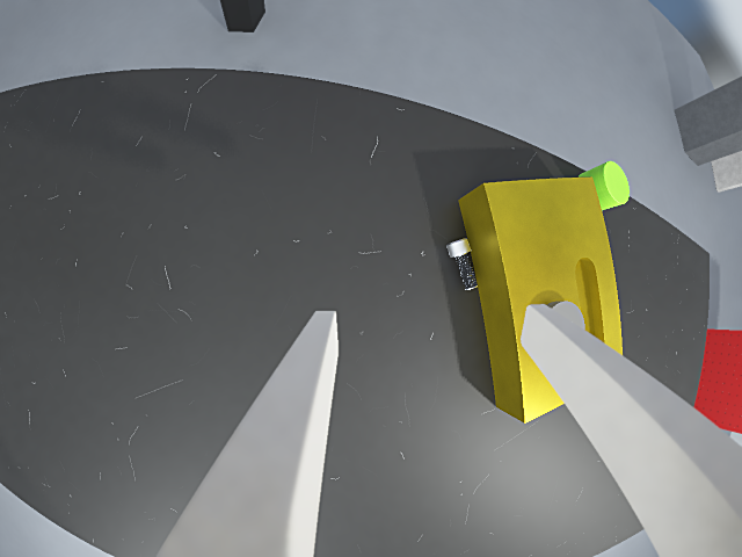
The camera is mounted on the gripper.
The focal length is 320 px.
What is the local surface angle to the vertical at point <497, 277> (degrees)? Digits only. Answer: 0
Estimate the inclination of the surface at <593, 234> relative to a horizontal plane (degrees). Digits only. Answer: 0
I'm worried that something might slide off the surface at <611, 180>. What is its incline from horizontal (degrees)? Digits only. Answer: 1
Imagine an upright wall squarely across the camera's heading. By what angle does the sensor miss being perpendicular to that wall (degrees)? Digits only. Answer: 10
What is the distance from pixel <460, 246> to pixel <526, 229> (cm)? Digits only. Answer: 5.6
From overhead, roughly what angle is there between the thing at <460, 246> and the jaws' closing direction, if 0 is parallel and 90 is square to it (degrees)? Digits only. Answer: 72
